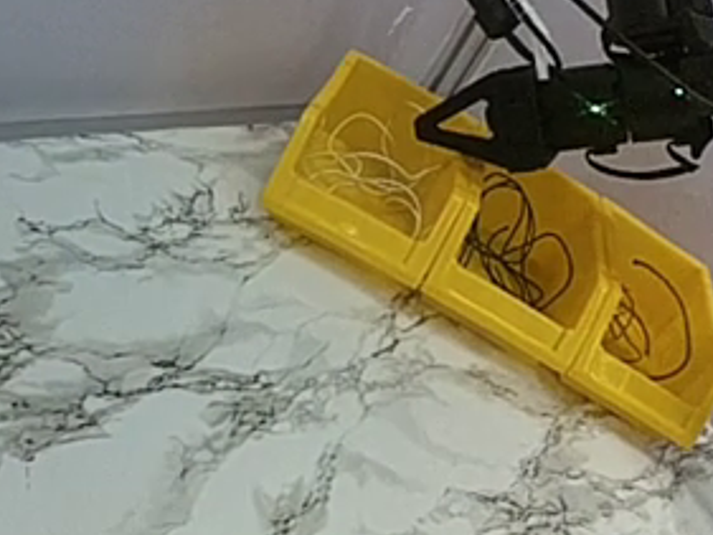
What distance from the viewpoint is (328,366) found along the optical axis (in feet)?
1.68

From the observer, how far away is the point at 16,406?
1.256 ft

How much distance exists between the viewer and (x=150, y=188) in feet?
1.80

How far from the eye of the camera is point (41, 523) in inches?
13.68

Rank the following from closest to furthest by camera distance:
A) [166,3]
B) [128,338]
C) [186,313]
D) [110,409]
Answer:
[110,409]
[128,338]
[186,313]
[166,3]

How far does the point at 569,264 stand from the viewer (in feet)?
2.07

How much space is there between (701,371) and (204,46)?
447mm

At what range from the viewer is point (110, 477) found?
38.3cm

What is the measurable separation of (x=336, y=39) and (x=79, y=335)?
0.39m

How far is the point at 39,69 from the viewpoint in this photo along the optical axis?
0.53m

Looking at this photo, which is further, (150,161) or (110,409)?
(150,161)

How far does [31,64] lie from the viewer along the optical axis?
0.52 meters

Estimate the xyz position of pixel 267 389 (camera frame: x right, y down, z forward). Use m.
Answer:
(-0.049, 0.068, 0.475)

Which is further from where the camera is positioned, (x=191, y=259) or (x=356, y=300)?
(x=356, y=300)

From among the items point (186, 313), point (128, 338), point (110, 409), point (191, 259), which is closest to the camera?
point (110, 409)

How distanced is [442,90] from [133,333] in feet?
1.68

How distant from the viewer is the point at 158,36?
581 mm

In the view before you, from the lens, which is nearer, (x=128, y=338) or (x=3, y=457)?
(x=3, y=457)

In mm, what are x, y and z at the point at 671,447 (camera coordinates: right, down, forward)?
(248, 139, 633)

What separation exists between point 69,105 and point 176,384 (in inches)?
9.62

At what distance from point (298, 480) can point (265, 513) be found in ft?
0.10

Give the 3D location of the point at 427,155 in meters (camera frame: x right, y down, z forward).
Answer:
(0.055, -0.085, 0.655)

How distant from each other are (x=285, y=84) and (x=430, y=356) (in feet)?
0.94
